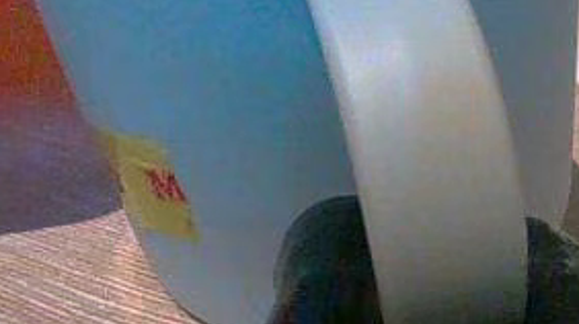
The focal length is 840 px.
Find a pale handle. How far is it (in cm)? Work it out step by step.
Location: (413, 173)
Edges: (349, 155), (506, 115)
Apparent size = √((506 − 349)² + (155 − 115)²) = 162 px
Actual size ≈ 1.3 cm
Distance = focal length × actual size ÷ apparent size = 840 × 1.3 ÷ 162 = 6.7 cm
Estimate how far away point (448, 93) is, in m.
0.066
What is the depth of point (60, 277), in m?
0.140
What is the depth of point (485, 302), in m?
0.070
